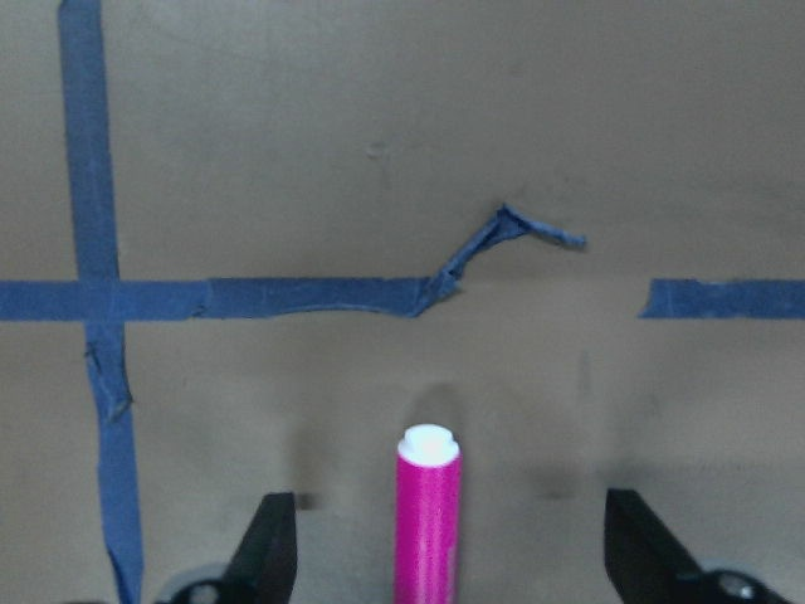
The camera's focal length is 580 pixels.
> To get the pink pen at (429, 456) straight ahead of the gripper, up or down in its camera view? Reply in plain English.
In the wrist camera frame, the gripper points at the pink pen by going up.
